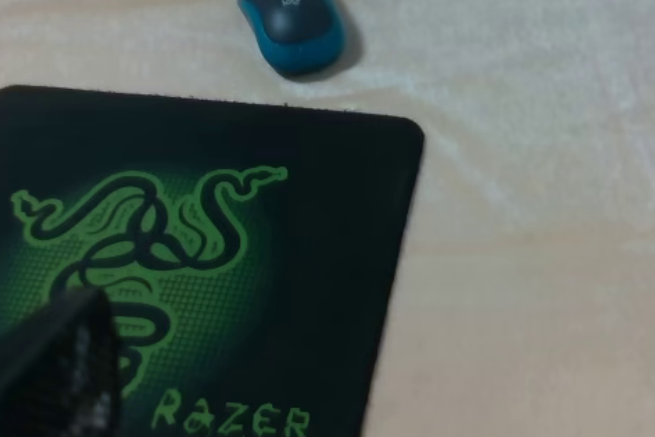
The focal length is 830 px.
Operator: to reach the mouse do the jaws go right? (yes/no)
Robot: No
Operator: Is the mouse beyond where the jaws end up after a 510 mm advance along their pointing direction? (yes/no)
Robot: No
